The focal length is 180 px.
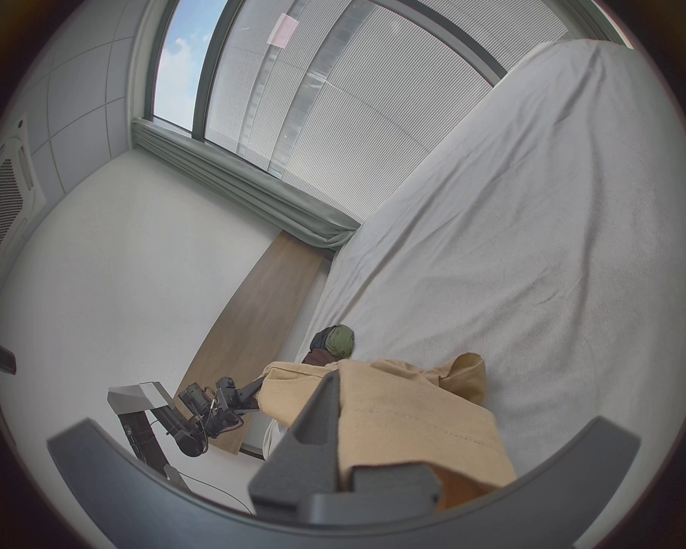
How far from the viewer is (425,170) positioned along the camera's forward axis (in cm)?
75.5

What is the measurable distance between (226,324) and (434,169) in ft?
4.157

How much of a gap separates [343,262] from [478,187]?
2.805 ft

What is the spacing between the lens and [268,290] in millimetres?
1114

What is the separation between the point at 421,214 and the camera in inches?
22.34

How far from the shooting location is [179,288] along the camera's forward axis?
0.870m

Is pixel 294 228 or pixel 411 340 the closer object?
pixel 411 340

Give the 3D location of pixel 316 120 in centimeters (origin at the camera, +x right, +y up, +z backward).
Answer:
(-16.9, 97.2, -95.9)

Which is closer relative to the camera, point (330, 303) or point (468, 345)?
point (468, 345)

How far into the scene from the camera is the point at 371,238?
92.9 cm

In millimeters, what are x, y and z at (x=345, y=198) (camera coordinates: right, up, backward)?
(20, 560, -1312)

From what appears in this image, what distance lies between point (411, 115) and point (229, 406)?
1.409m

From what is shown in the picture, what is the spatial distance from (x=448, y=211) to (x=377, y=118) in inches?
34.20

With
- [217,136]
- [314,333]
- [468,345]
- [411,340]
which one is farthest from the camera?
[217,136]

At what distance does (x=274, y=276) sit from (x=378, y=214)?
2.536ft

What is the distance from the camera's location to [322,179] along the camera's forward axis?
125.5 cm

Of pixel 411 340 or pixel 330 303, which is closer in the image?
pixel 411 340

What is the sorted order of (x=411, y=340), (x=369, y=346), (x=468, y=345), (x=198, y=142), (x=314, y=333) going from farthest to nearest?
(x=198, y=142), (x=314, y=333), (x=369, y=346), (x=411, y=340), (x=468, y=345)

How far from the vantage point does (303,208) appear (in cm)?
125.7

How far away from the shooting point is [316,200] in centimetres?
127.5

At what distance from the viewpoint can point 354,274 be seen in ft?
2.792

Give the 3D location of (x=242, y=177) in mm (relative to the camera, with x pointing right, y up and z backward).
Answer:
(-722, 700, -1141)

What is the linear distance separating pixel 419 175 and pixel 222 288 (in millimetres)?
1262
